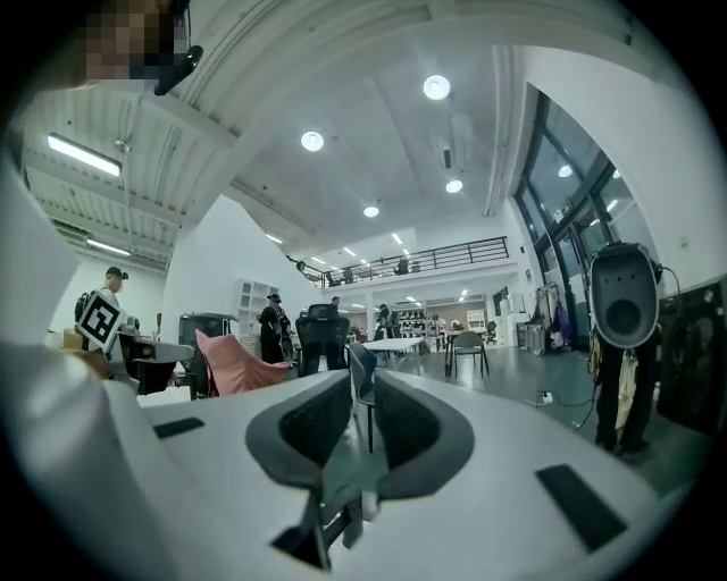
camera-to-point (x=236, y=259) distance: 2.98 metres.
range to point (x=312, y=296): 4.99 metres.
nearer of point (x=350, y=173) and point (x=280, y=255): Point (x=280, y=255).
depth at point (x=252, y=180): 4.74 metres.
